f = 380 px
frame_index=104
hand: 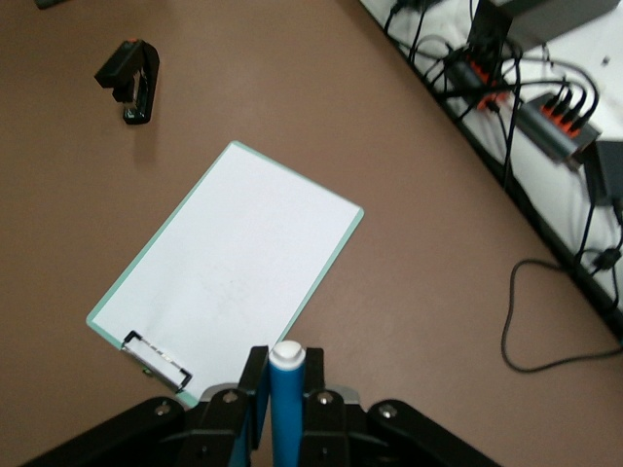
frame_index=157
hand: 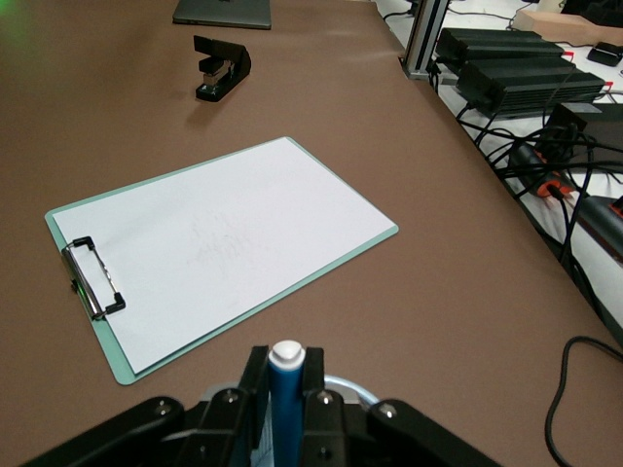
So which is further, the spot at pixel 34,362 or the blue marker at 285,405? The spot at pixel 34,362.
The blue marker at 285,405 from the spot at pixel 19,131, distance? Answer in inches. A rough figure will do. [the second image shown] Approximately 21 inches.
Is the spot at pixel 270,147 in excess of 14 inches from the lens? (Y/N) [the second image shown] Y.
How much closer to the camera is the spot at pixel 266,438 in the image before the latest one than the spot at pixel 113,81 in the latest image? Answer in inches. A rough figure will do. 8 inches.
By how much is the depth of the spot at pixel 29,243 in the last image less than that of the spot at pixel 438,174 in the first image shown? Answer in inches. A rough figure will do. 6 inches.
